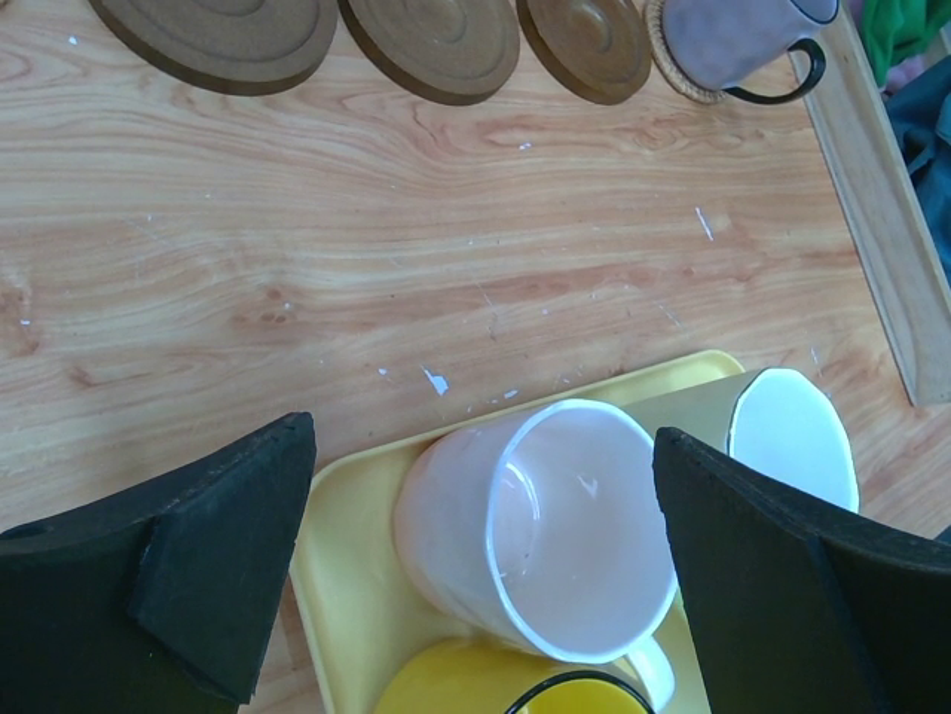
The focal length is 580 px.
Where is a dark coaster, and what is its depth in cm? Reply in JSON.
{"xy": [448, 51], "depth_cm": 32.1}
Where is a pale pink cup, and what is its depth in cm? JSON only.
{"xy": [721, 40], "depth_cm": 40.3}
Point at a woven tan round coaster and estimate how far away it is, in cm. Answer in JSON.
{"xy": [678, 81], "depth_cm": 43.5}
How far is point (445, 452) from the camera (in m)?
0.23
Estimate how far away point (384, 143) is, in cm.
29.7
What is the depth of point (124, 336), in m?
0.22
